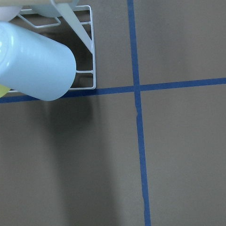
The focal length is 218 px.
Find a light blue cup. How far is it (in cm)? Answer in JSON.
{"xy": [28, 61], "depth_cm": 20.7}
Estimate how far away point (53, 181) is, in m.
0.36
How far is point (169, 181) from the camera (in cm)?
35.7
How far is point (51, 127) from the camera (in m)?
0.36
